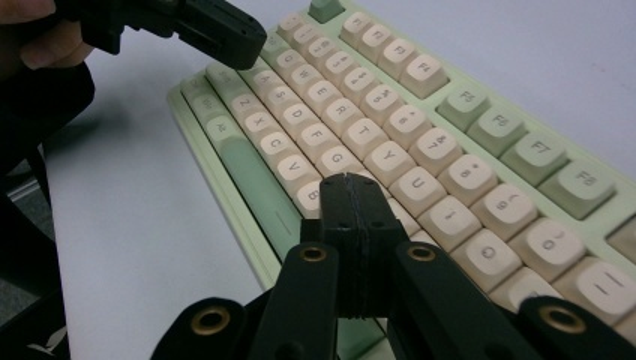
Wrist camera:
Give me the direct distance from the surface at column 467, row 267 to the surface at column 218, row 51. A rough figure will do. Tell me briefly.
The distance is about 150 mm.

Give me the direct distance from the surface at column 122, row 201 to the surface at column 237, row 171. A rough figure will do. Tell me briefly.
The distance is about 89 mm.

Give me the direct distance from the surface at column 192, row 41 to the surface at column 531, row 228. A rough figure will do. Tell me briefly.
The distance is about 170 mm.

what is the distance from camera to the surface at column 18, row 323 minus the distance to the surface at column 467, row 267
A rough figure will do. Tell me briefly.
The surface at column 18, row 323 is 241 mm farther back.

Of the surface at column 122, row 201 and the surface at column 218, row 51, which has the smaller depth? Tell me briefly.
The surface at column 218, row 51, by the look of it.

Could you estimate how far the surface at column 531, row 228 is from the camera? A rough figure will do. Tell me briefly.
117 mm, roughly.

